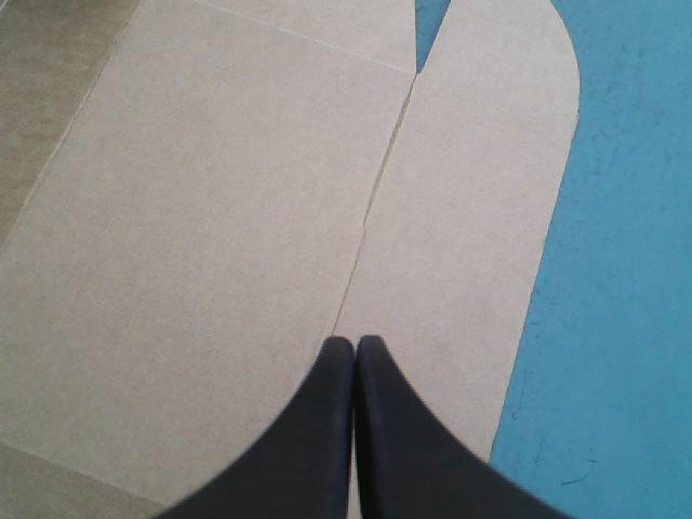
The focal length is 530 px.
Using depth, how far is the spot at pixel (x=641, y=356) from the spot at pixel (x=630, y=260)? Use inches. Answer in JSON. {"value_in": 2.1}
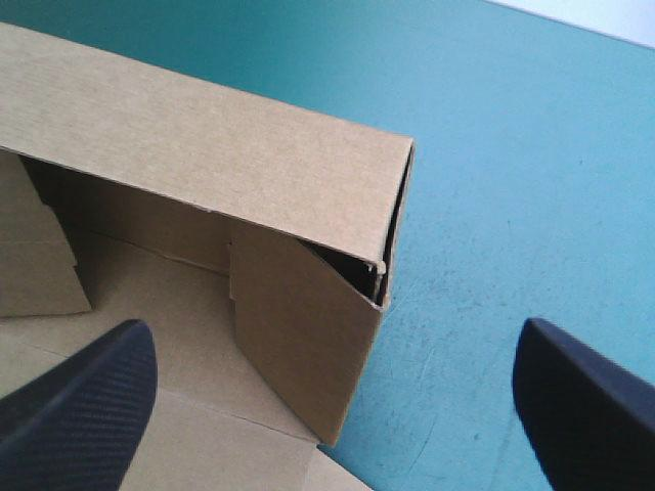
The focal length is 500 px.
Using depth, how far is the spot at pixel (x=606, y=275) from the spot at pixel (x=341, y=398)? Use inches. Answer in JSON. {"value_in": 10.3}
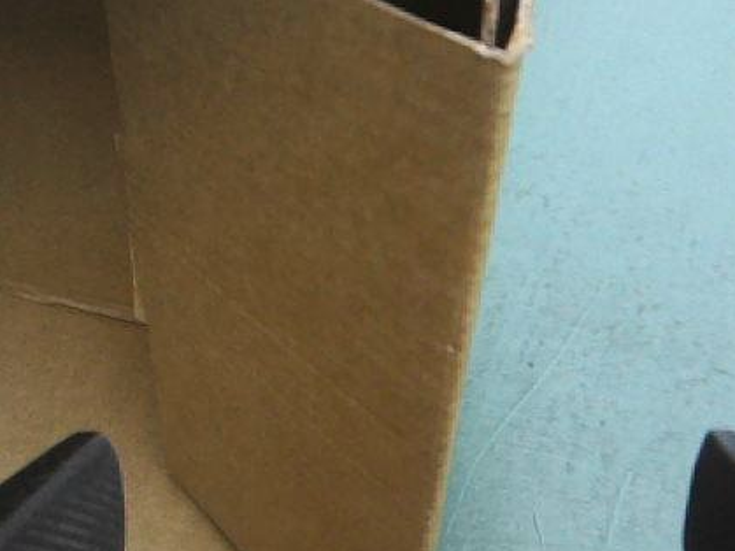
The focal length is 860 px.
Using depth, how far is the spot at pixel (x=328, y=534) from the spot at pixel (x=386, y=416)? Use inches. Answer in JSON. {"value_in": 2.4}
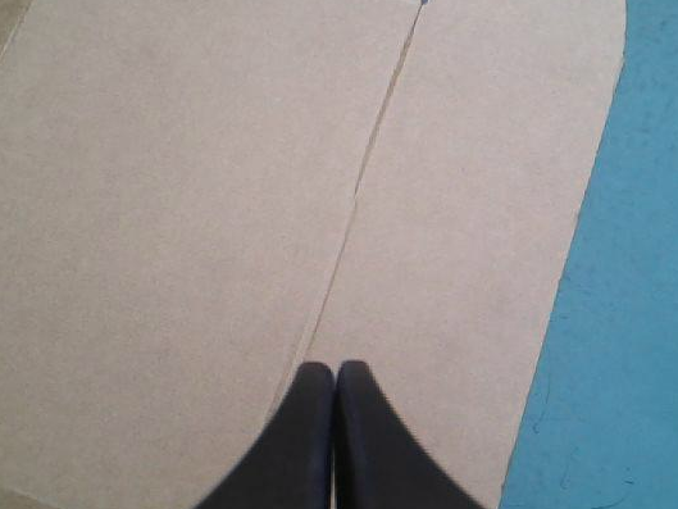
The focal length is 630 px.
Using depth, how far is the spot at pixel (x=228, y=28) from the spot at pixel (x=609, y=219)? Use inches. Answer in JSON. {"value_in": 8.1}
